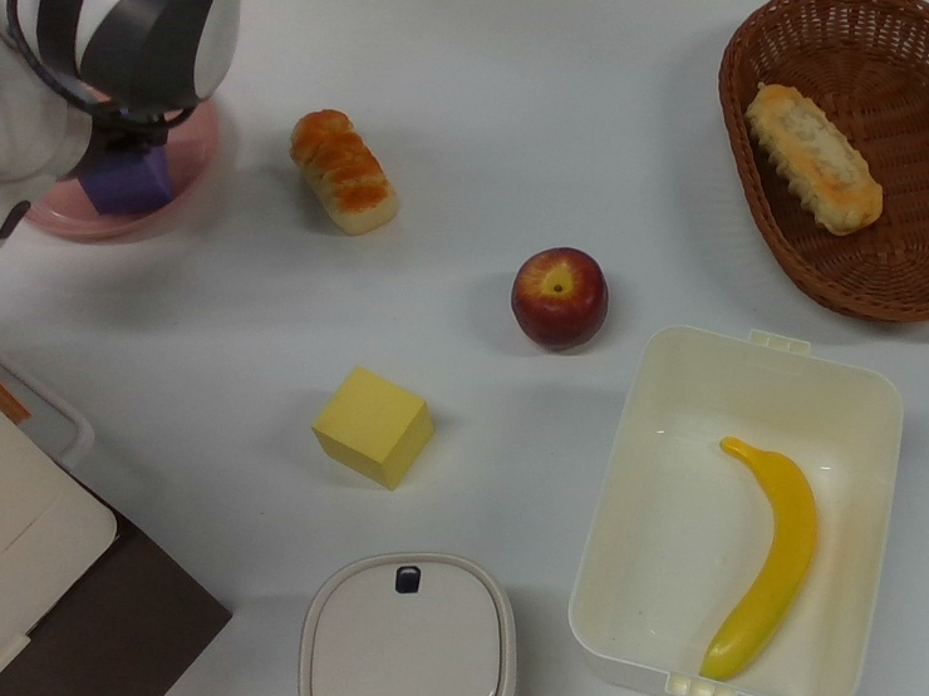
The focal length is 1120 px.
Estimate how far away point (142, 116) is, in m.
0.831
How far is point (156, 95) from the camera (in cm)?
64.1
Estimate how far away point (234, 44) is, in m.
0.661
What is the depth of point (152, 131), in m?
0.835
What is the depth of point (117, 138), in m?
0.826
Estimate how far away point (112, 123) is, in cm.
81.2
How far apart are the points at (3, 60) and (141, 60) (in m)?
0.076
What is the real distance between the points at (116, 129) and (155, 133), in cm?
2.8
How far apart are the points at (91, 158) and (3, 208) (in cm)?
8.3
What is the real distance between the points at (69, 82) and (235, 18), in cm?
14.7
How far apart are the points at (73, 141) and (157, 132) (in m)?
0.118
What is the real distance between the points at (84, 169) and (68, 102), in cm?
9.0
